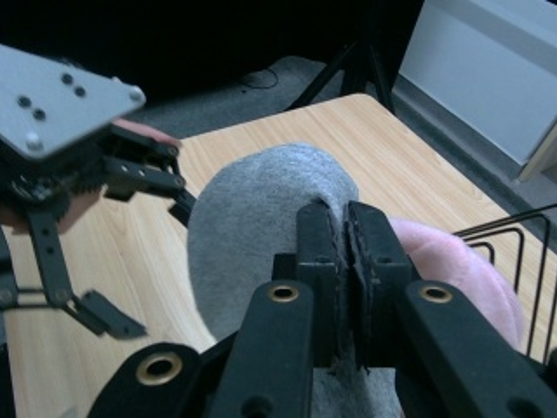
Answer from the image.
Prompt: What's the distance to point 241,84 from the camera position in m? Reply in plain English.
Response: Point 241,84 sits about 1.75 m away.

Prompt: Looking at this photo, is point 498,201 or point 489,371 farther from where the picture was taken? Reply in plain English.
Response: Point 498,201 is further away.

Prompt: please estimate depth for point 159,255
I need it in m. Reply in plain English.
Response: Depth: 0.44 m.

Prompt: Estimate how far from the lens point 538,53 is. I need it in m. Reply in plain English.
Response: Roughly 1.22 m.

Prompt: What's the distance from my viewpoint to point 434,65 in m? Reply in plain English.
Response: I'd estimate 1.61 m.

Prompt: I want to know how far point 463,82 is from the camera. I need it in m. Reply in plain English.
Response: The camera is 1.51 m from point 463,82.

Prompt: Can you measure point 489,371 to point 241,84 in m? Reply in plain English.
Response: Roughly 1.82 m in a straight line.

